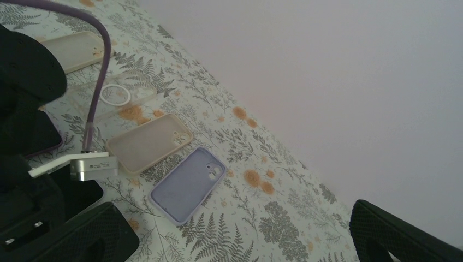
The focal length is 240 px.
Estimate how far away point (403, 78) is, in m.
0.417
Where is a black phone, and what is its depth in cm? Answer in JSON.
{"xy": [47, 140], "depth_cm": 34.1}
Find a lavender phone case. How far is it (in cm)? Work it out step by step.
Location: (179, 194)
Opposite edges: (173, 170), (204, 198)
Apparent size = √((204 − 173)² + (198 − 170)²) = 42 px
Actual size ≈ 7.6 cm
Distance from the camera = focal length × actual size ÷ apparent size = 240 × 7.6 ÷ 42 = 43.4 cm
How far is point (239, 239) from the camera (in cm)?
40.5
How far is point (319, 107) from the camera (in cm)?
52.2
